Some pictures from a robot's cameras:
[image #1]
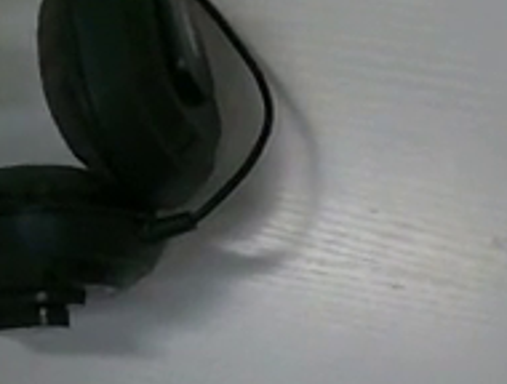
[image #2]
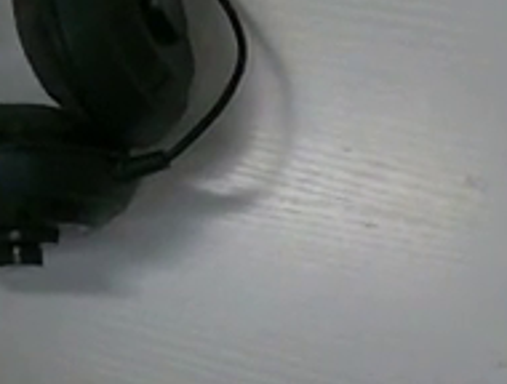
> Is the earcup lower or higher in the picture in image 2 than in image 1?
higher
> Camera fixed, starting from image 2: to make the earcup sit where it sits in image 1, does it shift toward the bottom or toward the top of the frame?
toward the bottom
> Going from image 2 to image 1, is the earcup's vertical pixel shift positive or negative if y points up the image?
negative
